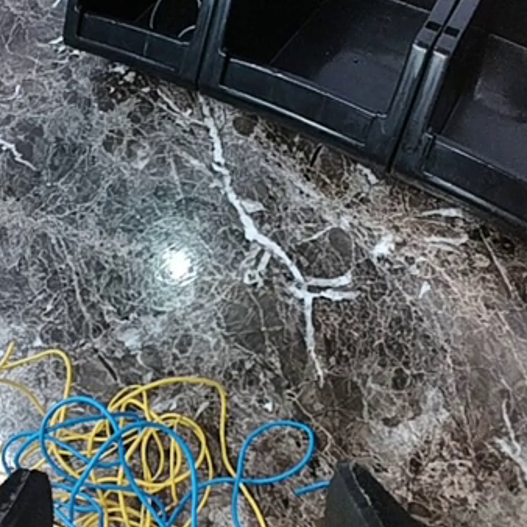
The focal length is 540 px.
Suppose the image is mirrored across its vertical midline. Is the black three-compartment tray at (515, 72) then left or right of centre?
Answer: Left
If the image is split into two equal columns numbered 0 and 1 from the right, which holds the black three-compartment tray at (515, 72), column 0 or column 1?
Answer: Column 0
